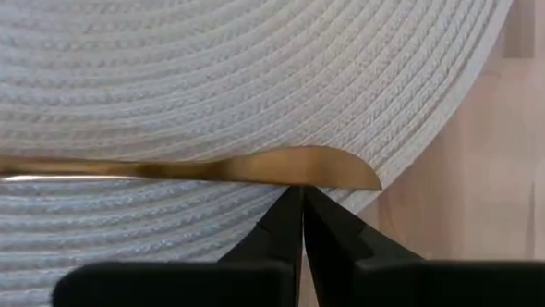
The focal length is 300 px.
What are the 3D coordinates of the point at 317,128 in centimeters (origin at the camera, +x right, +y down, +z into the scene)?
(1.6, -0.9, 10.8)

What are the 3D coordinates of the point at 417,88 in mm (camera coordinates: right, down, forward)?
(58, -26, 118)

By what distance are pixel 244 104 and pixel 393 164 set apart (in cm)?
6.3

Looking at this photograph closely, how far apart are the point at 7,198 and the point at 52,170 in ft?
0.046

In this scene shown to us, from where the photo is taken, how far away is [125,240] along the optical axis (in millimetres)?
95

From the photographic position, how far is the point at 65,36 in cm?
8.7

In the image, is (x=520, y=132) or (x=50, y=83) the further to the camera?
(x=520, y=132)

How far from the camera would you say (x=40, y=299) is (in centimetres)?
9.0

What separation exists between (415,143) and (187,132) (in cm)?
8.8

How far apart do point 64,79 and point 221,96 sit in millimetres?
46

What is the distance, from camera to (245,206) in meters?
0.104

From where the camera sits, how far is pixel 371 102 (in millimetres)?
113

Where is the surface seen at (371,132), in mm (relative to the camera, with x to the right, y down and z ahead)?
(38, -8, 114)

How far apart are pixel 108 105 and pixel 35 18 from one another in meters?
0.030

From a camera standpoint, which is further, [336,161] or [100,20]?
[336,161]

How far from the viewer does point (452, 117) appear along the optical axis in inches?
4.92

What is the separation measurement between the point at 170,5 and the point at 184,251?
0.262ft

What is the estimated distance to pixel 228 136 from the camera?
100 millimetres

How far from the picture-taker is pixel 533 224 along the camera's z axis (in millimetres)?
142

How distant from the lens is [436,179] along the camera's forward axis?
0.126 metres
